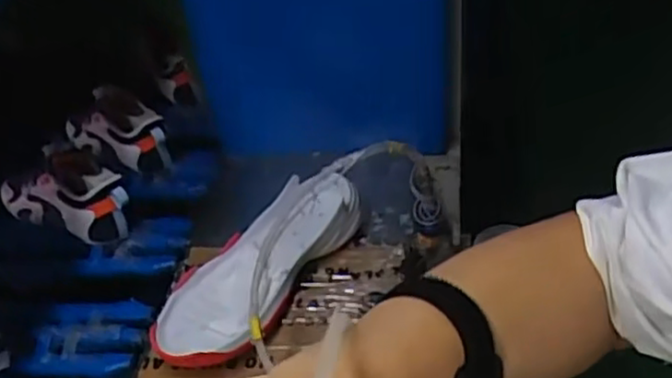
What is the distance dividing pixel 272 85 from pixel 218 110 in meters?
0.075

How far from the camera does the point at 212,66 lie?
0.812m

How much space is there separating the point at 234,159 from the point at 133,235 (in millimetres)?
177

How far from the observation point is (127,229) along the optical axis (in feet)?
2.504

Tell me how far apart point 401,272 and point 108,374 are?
0.950ft

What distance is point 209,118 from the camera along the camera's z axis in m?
0.912

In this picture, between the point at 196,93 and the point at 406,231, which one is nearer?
the point at 406,231

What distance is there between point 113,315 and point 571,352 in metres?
0.486

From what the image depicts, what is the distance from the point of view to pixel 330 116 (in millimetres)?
987

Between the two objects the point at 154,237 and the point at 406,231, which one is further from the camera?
the point at 154,237

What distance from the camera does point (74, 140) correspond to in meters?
0.912

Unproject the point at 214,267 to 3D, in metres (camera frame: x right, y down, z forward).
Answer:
(-0.114, 0.075, 0.662)

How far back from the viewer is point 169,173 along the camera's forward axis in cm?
84.9

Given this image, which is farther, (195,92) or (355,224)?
(195,92)

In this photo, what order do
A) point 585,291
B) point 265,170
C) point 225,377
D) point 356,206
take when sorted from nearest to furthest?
point 585,291 → point 225,377 → point 356,206 → point 265,170

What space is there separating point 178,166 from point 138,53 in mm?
143

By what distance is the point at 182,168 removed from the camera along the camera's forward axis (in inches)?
34.56

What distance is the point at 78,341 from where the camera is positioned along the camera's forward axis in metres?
0.677

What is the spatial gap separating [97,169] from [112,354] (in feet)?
0.659

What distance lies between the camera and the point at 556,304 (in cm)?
34.6

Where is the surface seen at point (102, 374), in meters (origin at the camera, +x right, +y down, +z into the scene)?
(-0.220, 0.176, 0.661)

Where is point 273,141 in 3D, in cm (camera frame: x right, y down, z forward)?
(-8.9, -6.6, 102.0)

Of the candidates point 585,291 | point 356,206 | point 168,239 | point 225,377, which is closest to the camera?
point 585,291
